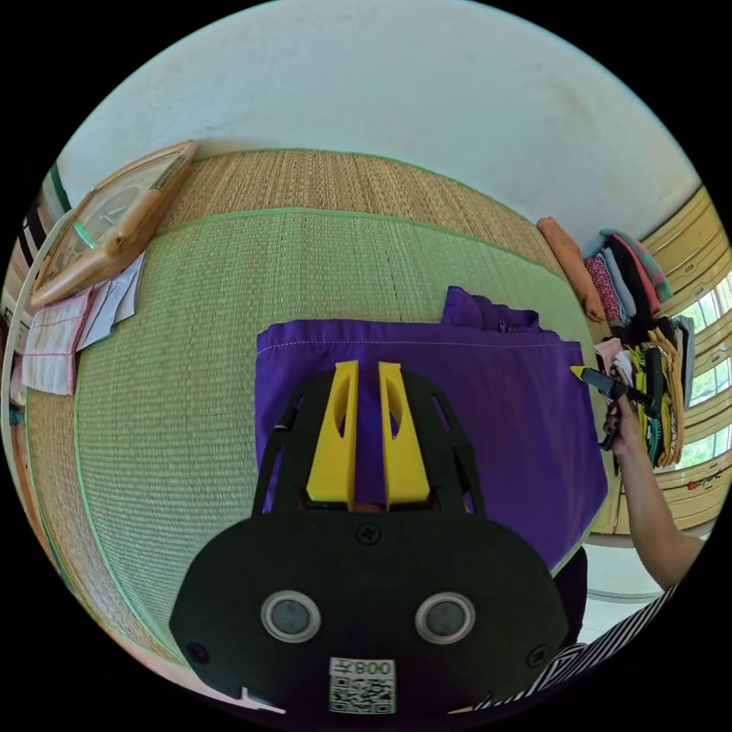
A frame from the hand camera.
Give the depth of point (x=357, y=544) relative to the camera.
Estimated at 45 millimeters.
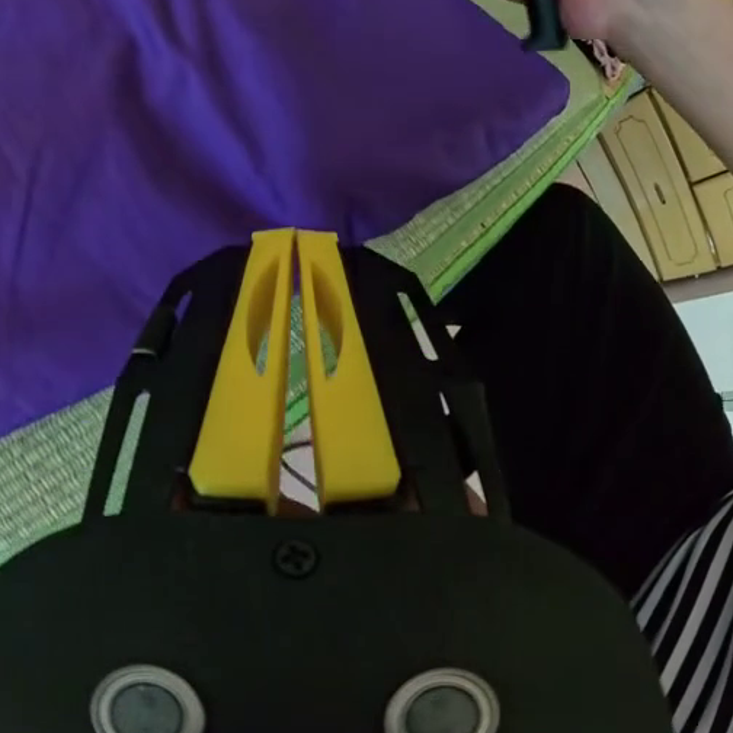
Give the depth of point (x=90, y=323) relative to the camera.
Estimated at 168 millimeters.
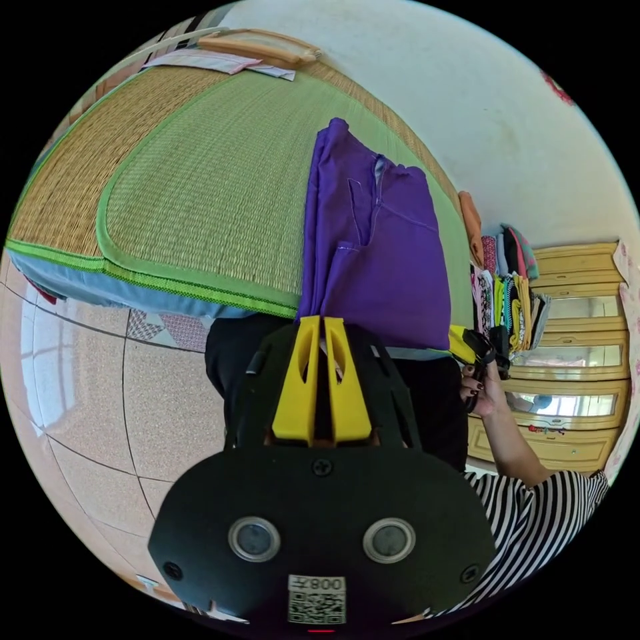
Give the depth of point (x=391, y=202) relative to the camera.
Estimated at 334 millimeters.
